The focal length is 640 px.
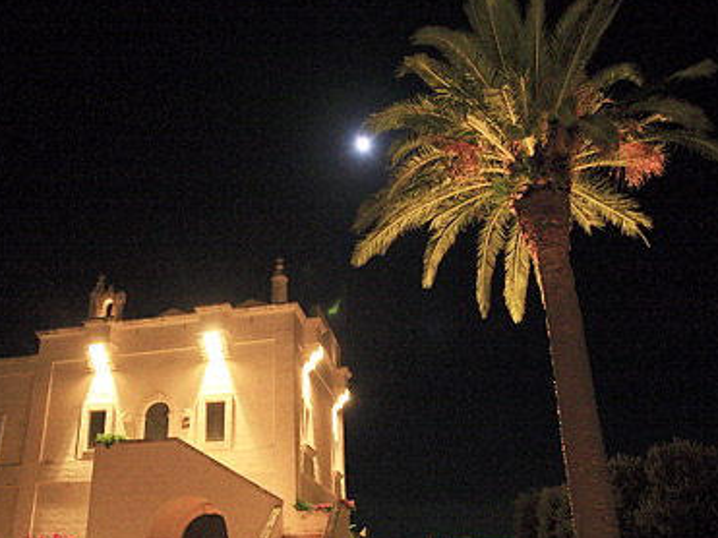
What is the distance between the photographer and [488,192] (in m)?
13.1

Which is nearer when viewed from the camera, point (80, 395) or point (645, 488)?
point (80, 395)

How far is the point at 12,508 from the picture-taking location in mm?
22155

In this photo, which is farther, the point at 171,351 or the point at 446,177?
the point at 171,351

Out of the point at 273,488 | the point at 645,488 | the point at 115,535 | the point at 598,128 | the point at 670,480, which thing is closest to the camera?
the point at 598,128

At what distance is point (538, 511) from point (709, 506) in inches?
835

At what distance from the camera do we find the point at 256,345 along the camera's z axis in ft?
75.6

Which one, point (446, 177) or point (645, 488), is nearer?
point (446, 177)

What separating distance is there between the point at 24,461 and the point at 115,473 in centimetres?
732

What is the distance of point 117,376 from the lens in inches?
924

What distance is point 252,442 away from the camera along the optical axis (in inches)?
849

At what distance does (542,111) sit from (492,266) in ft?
13.2

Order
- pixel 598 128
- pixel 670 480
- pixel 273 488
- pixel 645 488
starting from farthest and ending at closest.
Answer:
1. pixel 645 488
2. pixel 670 480
3. pixel 273 488
4. pixel 598 128

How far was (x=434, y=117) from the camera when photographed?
1276cm

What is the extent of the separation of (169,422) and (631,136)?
57.7ft

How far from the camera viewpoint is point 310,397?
79.4 ft

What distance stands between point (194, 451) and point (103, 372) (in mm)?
7788

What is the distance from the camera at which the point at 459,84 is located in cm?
1228

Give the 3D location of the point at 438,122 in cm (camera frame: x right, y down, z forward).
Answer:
(148, -279, 1277)

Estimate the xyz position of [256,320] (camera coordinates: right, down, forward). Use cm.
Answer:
(-387, 194, 2340)

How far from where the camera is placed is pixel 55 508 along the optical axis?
70.7 ft

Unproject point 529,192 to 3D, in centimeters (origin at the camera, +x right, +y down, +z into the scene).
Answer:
(297, -132, 1185)

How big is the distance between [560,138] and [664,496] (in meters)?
19.2
